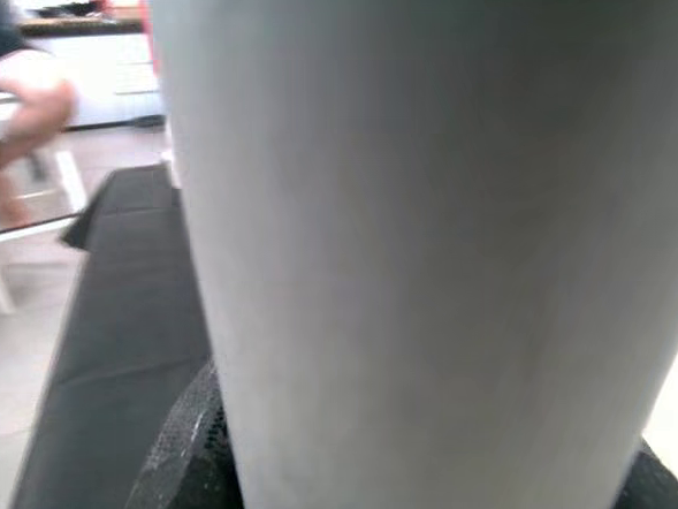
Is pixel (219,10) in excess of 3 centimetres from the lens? Yes.
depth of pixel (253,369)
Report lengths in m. 0.057
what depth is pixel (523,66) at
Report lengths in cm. 3.8
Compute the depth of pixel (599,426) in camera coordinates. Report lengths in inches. 2.2
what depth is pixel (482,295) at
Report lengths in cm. 4.6
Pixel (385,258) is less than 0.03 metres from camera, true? No.
